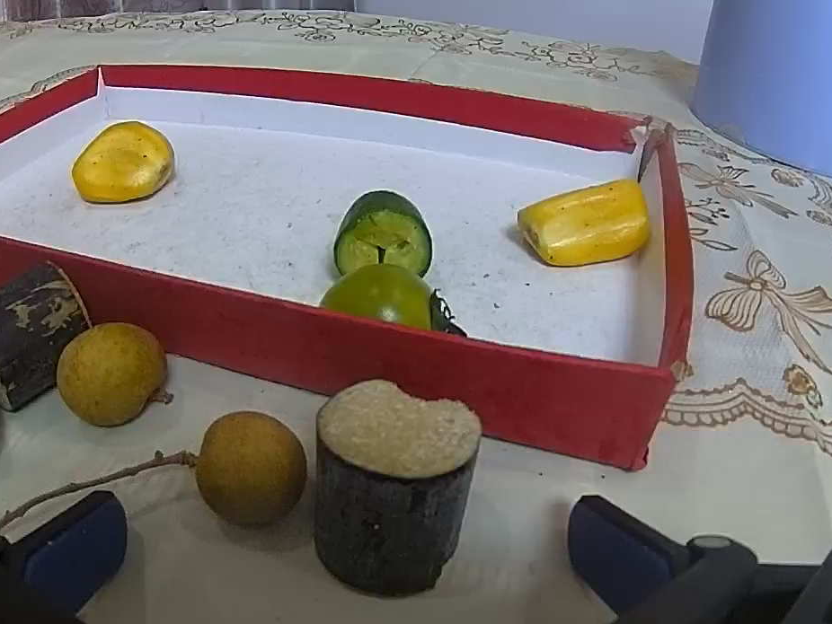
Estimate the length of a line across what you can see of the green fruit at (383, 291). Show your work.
Physical size: about 2.7 cm
Edge pixels: (336, 282), (430, 301)
Apparent size = sqrt((430 - 336)^2 + (301 - 282)^2) = 96 px
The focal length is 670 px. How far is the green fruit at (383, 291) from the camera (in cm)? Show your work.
Depth = focal length * physical size / apparent size = 670 * 2.7 / 96 = 18.8 cm
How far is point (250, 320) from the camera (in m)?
0.177
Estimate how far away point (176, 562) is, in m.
0.146
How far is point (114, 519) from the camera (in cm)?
12.8
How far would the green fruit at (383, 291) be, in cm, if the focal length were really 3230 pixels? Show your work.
Depth = focal length * physical size / apparent size = 3230 * 2.7 / 96 = 90.8 cm
